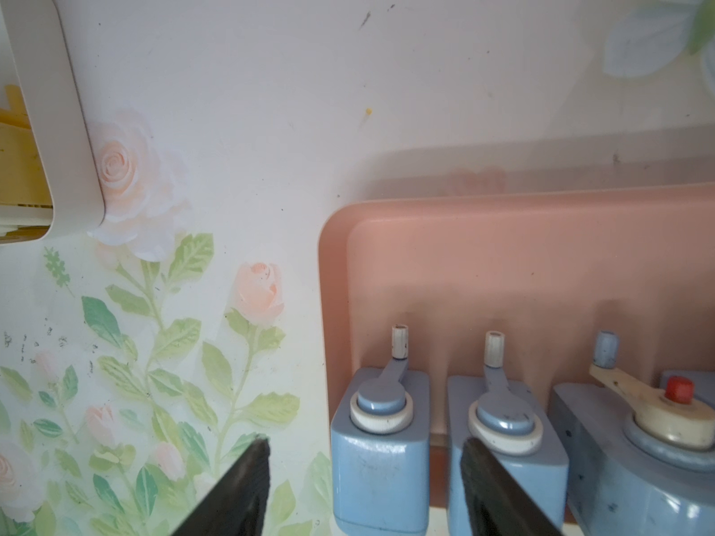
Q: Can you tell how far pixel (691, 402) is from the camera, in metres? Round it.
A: 0.13
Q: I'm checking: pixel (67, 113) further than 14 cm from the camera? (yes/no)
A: Yes
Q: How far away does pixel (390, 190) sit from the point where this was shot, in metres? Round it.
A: 0.21
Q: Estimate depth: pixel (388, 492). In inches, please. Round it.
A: 6
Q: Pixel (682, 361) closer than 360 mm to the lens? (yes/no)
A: Yes
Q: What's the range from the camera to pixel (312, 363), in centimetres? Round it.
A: 24
